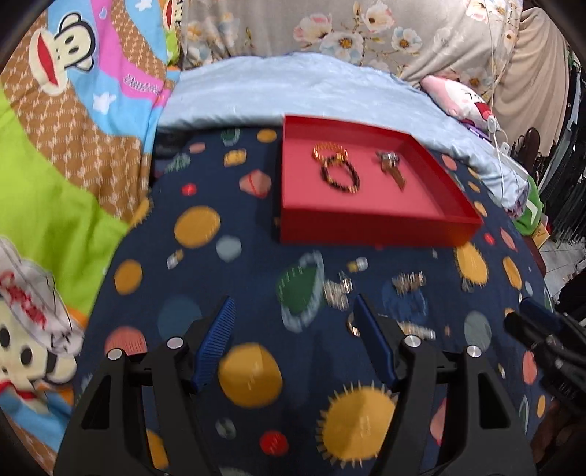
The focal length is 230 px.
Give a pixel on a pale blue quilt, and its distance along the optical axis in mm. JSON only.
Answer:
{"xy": [293, 88], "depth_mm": 508}

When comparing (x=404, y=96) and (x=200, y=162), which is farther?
(x=404, y=96)

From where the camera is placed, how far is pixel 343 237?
21.2cm

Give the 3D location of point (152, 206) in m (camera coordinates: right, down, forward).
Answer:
(-0.177, -0.040, 0.243)

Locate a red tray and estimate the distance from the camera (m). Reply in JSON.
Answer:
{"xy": [366, 229], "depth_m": 0.204}

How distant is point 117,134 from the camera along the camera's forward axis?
278mm

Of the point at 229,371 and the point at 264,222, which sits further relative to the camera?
the point at 264,222

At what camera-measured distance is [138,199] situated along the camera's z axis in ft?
0.928

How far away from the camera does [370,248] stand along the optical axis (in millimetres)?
224

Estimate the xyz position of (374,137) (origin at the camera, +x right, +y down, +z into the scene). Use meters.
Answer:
(0.148, -0.183, 0.363)

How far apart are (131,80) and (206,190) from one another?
16.78 inches

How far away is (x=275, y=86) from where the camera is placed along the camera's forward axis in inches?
20.00

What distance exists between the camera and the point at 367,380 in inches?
5.62

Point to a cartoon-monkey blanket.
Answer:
(73, 128)

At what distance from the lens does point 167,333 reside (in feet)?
0.495

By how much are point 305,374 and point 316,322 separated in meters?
0.044

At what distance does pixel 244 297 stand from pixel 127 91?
519 millimetres

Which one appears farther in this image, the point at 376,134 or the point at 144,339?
the point at 376,134

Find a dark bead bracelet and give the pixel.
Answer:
[341, 175]

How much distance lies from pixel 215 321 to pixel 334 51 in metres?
1.244

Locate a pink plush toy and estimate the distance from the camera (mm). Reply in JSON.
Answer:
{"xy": [462, 99], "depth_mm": 665}

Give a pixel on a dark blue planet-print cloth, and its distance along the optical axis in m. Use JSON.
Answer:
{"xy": [256, 278], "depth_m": 0.194}

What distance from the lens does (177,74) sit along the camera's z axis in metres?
0.544
